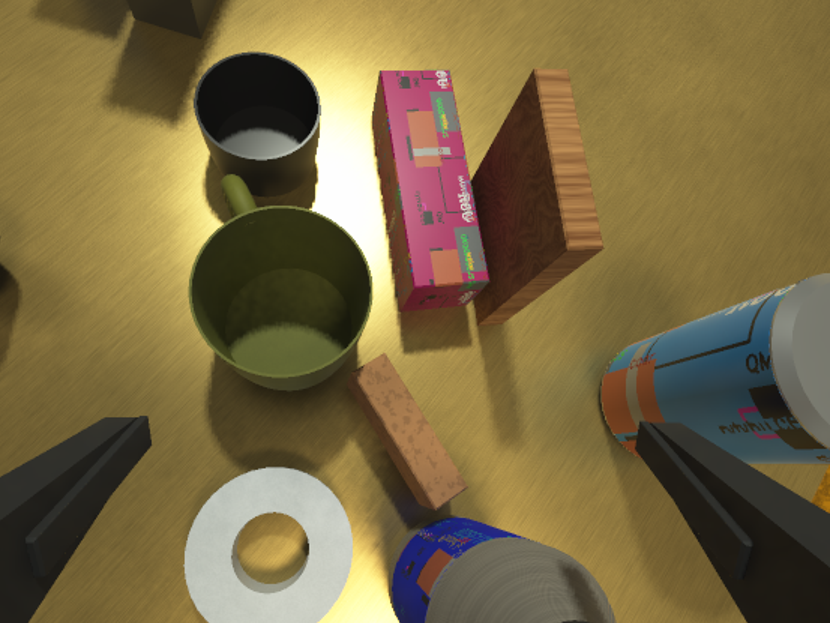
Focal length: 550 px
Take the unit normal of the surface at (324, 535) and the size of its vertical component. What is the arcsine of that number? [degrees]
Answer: Approx. 90°
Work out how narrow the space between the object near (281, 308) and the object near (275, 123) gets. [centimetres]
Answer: Approx. 1.1 cm
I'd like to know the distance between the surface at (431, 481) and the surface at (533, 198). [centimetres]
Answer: Approx. 12.3 cm
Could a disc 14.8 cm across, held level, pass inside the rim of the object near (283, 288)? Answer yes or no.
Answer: No
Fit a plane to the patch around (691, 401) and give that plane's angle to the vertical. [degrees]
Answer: Approx. 0°
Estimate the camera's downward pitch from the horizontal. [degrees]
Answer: Approx. 71°
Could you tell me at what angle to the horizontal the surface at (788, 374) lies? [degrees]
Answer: Approx. 43°
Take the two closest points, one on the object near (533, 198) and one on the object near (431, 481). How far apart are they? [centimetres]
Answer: Approx. 5.8 cm
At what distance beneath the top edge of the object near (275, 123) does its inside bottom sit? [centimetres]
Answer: Approx. 3.7 cm
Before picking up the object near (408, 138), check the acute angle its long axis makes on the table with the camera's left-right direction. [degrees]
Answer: Approx. 81°
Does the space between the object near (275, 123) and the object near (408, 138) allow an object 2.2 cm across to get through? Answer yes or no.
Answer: Yes
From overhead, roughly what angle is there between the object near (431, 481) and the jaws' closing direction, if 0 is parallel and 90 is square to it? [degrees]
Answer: Approx. 57°
